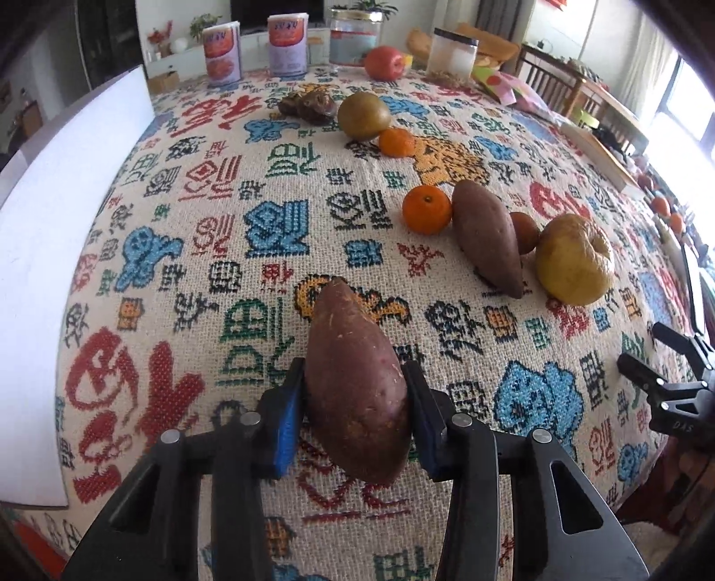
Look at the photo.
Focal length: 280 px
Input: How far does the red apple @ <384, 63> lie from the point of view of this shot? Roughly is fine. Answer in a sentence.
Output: The red apple @ <384, 63> is at a depth of 31 cm.
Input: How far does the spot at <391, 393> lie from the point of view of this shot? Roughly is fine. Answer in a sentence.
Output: The spot at <391, 393> is at a depth of 9 cm.
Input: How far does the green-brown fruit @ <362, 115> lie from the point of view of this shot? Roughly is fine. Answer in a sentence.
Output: The green-brown fruit @ <362, 115> is at a depth of 20 cm.
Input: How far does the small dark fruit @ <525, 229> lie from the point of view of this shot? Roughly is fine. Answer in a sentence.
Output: The small dark fruit @ <525, 229> is at a depth of 16 cm.
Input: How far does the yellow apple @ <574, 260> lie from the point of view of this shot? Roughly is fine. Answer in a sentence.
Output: The yellow apple @ <574, 260> is at a depth of 13 cm.
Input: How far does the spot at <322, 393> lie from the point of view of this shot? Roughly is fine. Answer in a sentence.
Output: The spot at <322, 393> is at a depth of 9 cm.
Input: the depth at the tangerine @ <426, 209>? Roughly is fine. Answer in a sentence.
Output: The depth at the tangerine @ <426, 209> is 16 cm.
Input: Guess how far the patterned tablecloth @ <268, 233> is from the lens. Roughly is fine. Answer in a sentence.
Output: The image puts the patterned tablecloth @ <268, 233> at a depth of 17 cm.
